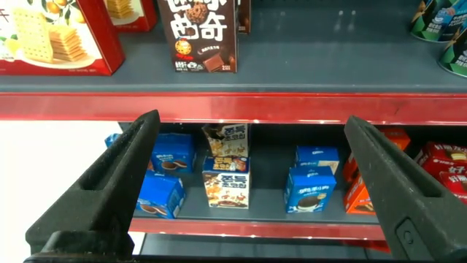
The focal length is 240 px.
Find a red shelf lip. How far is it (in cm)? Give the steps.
Position in the image: (233, 106)
Edges: (233, 92), (233, 122)
Size in the image = 122 - 92 = 30 px
Real size ~ 3.9 cm
Distance = focal length * real size / size in the image = 240 * 3.9 / 30 = 31.2 cm
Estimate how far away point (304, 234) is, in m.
0.651
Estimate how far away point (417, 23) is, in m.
0.389
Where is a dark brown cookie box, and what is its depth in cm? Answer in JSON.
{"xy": [198, 36], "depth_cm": 30.0}
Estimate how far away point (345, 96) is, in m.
0.307
